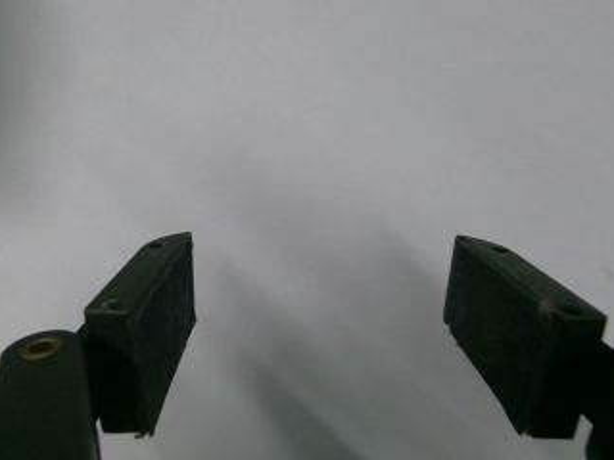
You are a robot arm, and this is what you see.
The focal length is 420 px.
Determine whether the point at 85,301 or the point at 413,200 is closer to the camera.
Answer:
The point at 85,301.
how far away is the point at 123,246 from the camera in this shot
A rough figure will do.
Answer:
Roughly 14 centimetres.
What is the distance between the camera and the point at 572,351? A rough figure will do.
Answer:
Roughly 7 centimetres.
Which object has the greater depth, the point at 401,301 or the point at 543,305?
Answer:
The point at 401,301.
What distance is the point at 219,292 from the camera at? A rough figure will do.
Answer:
Roughly 14 centimetres.
